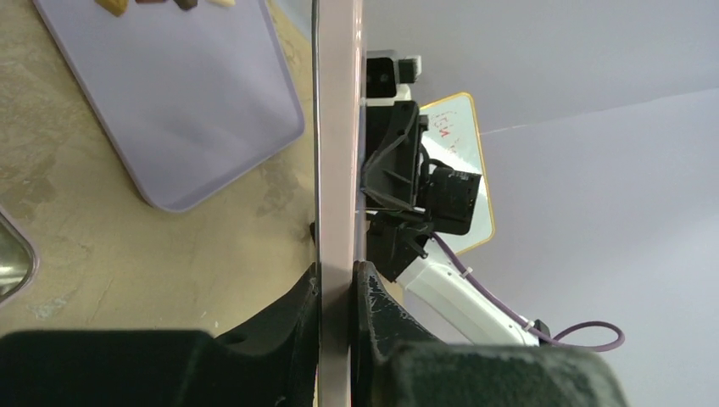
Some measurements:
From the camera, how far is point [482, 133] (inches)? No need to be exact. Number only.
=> 39
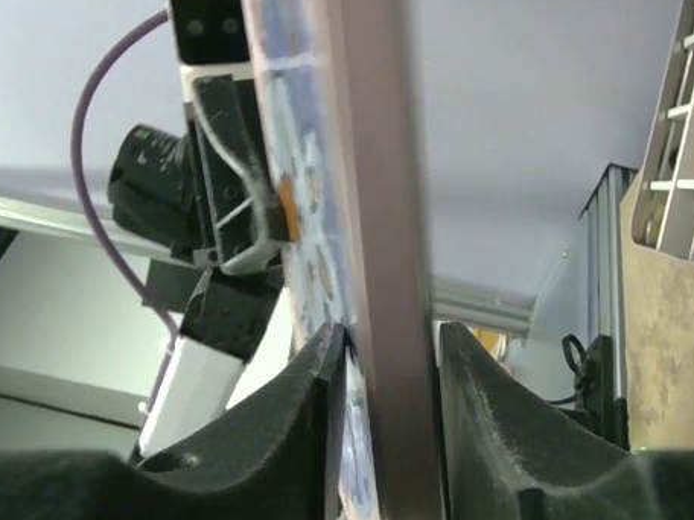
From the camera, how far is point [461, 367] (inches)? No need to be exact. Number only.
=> 4
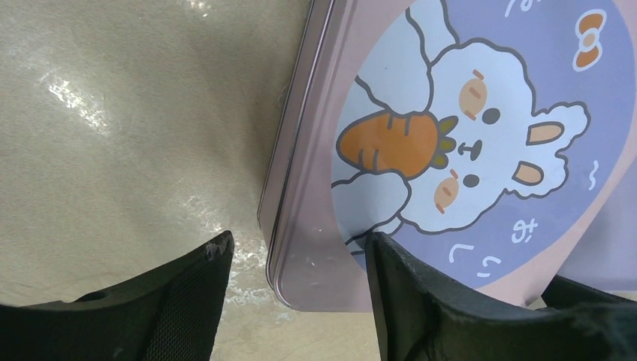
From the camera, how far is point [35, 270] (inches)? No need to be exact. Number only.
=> 7
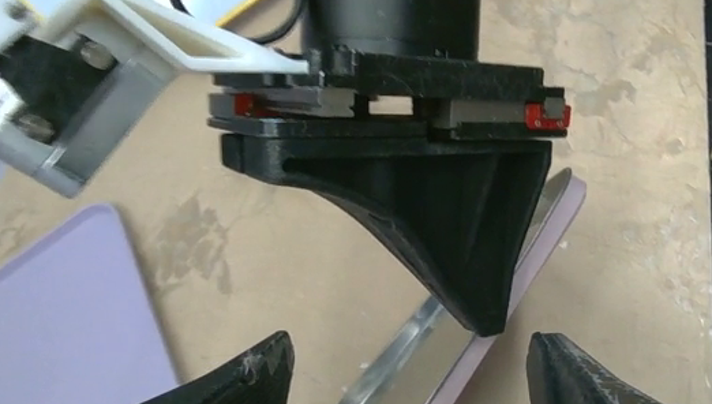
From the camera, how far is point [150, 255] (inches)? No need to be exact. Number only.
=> 22
